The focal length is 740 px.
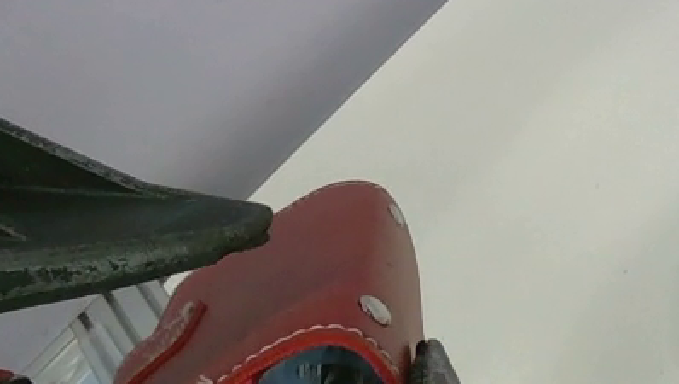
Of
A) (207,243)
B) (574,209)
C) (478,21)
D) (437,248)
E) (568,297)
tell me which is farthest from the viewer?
(478,21)

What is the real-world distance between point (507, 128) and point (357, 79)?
190 mm

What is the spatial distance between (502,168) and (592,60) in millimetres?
110

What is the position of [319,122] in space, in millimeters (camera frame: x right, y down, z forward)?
(-16, -64, 715)

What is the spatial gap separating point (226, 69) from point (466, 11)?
0.210 meters

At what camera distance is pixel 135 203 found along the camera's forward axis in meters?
0.133

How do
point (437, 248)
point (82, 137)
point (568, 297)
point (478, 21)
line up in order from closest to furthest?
1. point (568, 297)
2. point (437, 248)
3. point (82, 137)
4. point (478, 21)

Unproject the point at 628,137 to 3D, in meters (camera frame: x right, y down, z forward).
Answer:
(0.208, -0.039, 0.518)

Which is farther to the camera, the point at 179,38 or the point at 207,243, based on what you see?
the point at 179,38

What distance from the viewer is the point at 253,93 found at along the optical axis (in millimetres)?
653

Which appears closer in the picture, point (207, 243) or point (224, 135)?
point (207, 243)

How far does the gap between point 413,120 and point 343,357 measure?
506 mm

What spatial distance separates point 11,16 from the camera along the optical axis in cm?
51.3

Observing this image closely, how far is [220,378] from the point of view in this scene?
121mm

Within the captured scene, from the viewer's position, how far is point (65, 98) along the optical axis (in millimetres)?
564

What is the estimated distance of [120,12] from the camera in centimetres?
55.4

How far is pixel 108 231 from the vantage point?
122 millimetres

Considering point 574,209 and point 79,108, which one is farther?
point 79,108

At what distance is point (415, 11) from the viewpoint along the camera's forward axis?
703 mm

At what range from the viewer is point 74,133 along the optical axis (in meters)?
0.582

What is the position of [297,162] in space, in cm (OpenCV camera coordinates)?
(-3.4, -2.3, 64.9)

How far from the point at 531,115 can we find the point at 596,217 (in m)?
0.105

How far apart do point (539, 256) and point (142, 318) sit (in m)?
0.342
